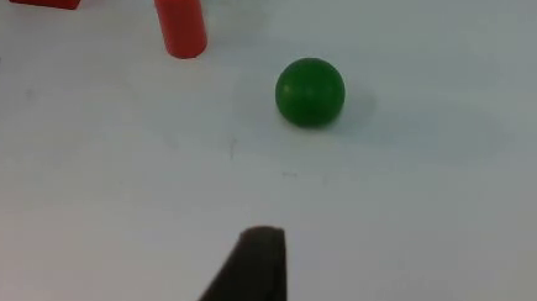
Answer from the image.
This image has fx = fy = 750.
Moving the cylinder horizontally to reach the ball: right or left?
right
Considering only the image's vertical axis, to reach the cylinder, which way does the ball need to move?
up
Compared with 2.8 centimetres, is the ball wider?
yes
